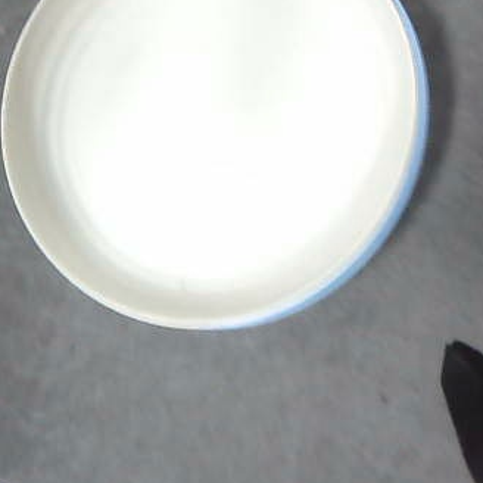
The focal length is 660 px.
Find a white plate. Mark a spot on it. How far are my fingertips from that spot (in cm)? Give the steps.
Where the fingertips would meet: pixel (204, 365), depth ~ 12.3 cm
White plate: pixel (214, 111), depth ~ 34.4 cm
Forward = object depth - fingertip depth = 34.4 - 12.3 = 22.1 cm
Right of the fingertips ~ 0.7 cm
Down from the fingertips ~ -7.9 cm
Total distance = sqrt(forward**2 + right**2 + down**2) = sqrt(22.1**2 + 0.7**2 + (-7.9)**2) = 23.5 cm
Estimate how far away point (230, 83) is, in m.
0.344
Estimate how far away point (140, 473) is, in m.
0.334
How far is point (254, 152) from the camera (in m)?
0.337
